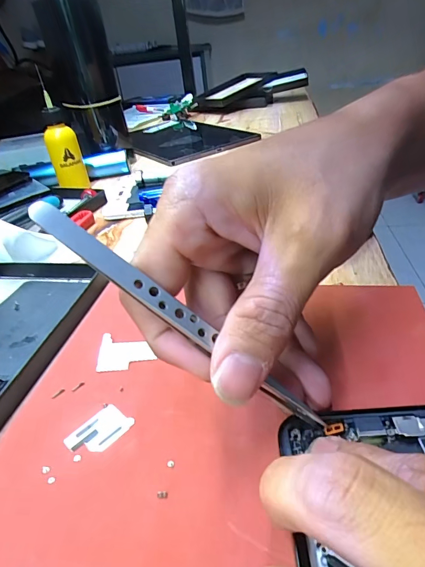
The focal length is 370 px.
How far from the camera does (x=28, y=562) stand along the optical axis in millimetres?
124

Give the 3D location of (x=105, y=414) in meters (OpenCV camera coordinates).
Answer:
(-0.049, 0.059, 0.170)

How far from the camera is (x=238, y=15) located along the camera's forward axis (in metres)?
1.469

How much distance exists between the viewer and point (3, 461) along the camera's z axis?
0.507 feet

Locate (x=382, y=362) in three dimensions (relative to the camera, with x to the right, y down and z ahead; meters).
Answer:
(0.081, 0.038, 0.178)

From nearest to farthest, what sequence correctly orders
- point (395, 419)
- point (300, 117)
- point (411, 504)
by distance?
point (411, 504), point (395, 419), point (300, 117)

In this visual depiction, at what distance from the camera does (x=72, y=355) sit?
19.9cm

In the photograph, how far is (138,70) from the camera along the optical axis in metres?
1.488

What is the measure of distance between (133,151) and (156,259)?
1.510 feet

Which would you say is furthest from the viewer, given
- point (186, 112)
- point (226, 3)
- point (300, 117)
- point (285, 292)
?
point (226, 3)

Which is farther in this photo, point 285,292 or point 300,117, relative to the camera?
point 300,117

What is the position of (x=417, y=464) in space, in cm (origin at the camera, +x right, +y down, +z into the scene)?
(5.7, 5.0, 10.3)

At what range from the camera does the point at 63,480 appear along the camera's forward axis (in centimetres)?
14.6

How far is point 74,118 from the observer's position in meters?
0.501

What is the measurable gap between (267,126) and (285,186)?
0.525 m

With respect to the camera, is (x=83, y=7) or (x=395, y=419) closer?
(x=395, y=419)

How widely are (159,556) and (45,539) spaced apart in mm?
41

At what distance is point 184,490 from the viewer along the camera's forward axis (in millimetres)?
138

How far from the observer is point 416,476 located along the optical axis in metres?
0.100

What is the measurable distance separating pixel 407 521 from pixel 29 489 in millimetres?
135

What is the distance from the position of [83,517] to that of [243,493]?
0.058 m

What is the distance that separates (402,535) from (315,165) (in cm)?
11.0
